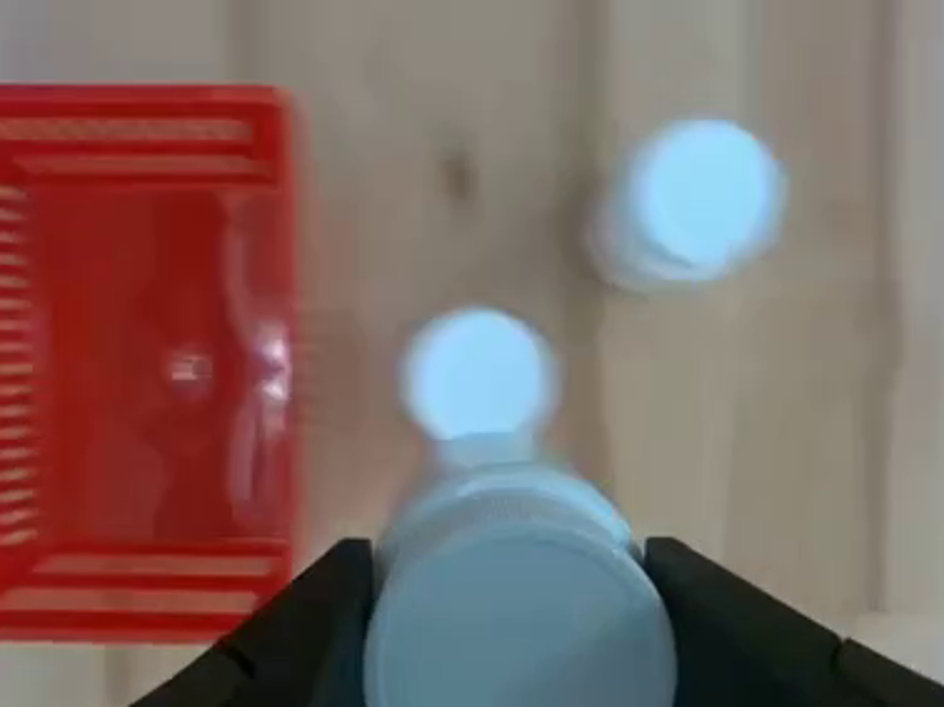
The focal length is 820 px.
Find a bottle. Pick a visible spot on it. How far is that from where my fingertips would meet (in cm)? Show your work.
Where the fingertips would meet: at (526, 581), depth ≈ 10.9 cm
Bottle: at (520, 638), depth ≈ 9.0 cm
Ahead = object depth - fingertip depth = 9.0 - 10.9 = -1.9 cm
Right of the fingertips ≈ -0.2 cm
Down from the fingertips ≈ 0.3 cm
Straight-line distance = √(ahead² + right² + down²) = √((-1.9)² + (-0.2)² + 0.3²) = 1.9 cm
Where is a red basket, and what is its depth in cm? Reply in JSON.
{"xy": [88, 201], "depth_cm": 27.4}
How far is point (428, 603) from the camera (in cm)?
8.8
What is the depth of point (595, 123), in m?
0.270
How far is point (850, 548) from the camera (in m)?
0.286
